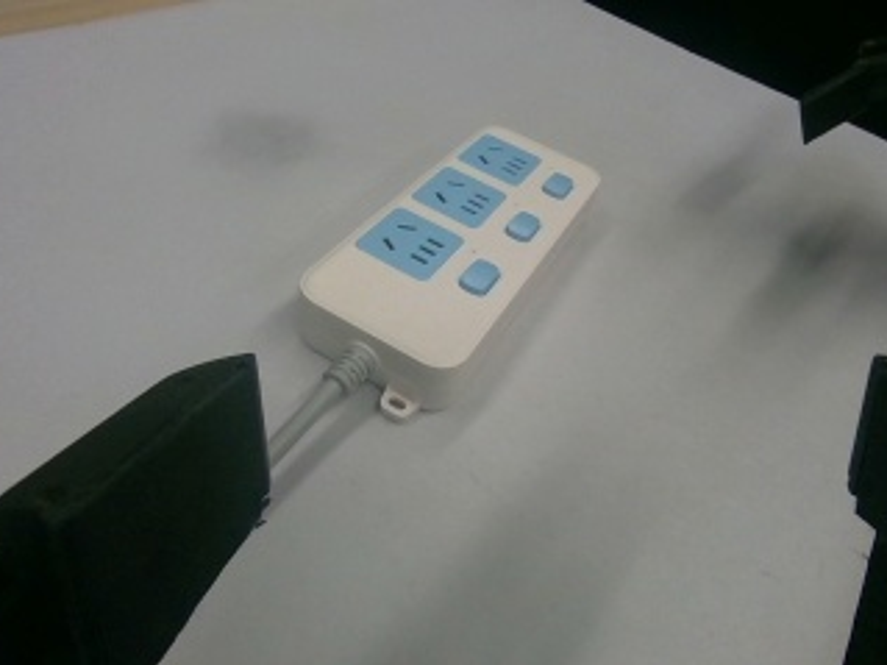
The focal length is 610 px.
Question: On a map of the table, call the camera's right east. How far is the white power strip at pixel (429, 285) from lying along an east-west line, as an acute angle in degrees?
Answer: About 59°

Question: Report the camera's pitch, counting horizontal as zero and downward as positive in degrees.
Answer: About 49°

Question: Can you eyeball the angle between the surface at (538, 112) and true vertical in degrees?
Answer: About 90°

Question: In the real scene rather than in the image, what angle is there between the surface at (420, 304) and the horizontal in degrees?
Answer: About 0°

